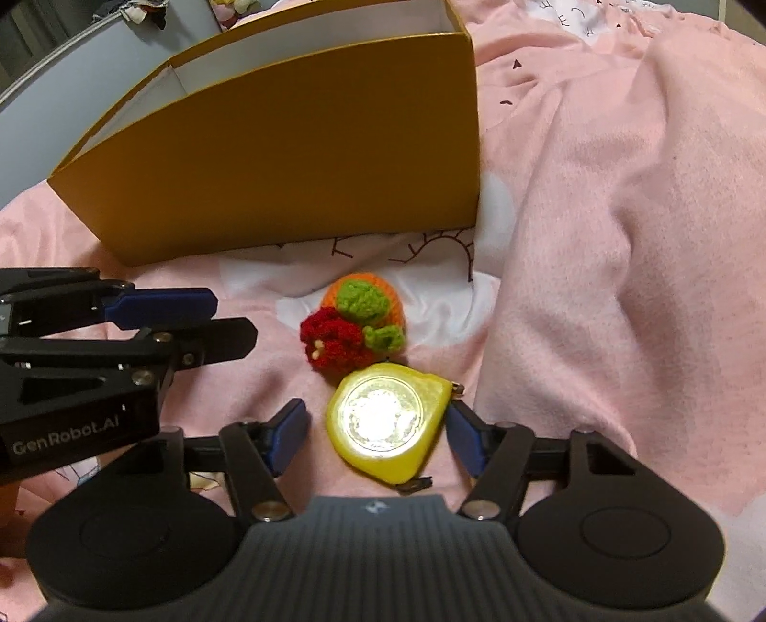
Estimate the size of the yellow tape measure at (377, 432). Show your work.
Actual size: about 4.7 cm
Opposite edges: (359, 471), (408, 367)
Apparent size = sqrt((408 - 359)^2 + (471 - 367)^2) = 115 px
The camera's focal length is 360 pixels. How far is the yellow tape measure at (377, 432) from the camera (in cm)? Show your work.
Depth = focal length * actual size / apparent size = 360 * 4.7 / 115 = 14.7 cm
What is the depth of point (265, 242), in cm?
23.0
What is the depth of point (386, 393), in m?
0.142
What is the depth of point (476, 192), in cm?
18.2
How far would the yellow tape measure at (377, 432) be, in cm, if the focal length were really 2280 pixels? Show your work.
Depth = focal length * actual size / apparent size = 2280 * 4.7 / 115 = 93.2 cm
